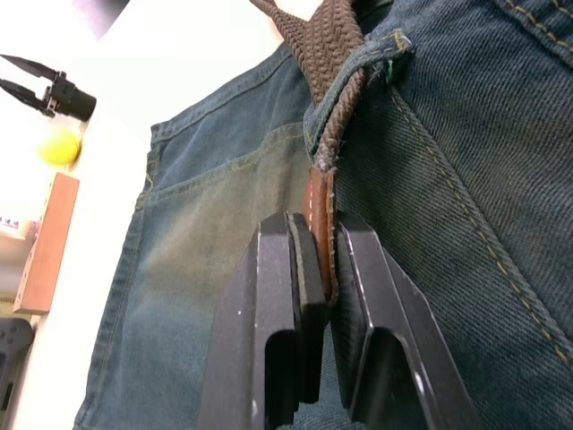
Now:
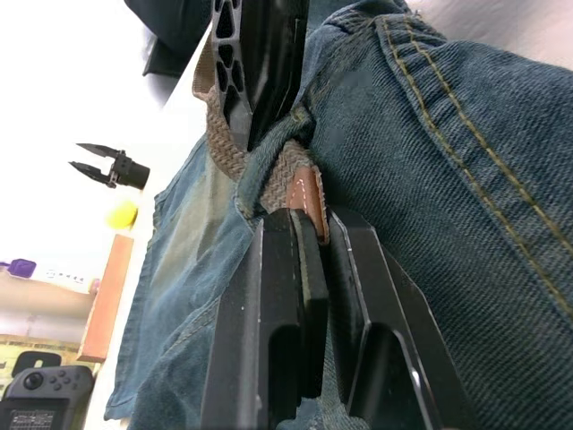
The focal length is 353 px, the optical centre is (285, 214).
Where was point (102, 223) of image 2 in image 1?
[36, 157]
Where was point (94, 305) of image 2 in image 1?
[33, 254]
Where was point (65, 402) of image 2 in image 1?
[2, 357]
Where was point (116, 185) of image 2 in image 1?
[55, 114]
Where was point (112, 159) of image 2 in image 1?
[48, 82]
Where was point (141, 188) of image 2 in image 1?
[85, 121]
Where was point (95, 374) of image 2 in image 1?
[34, 326]
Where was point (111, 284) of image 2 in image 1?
[53, 230]
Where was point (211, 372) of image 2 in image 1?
on the gripper
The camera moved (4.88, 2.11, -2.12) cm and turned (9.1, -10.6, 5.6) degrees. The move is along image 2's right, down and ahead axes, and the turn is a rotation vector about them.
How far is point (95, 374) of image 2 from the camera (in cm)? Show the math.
In image 1: (34, 326)
Lens distortion: small
With the camera's turn undone = (34, 326) rotated by (-9.1, 10.6, -5.6) degrees = (123, 397)
Parallax in x = 123 - 95 = 28 px
Pixels from centre = 123 - 285 = -162 px
Depth = (focal length · move right - pixels from centre · move ahead) / parallax = (353 · 4.88 - (-162) · (-2.12)) / 28 = (1722.64 - 343.44) / 28 = 1379.2 / 28 = 49.3 cm
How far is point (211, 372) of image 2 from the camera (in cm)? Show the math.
In image 1: it moves with the camera, so can't triangulate
Depth ≈ 5.5 cm
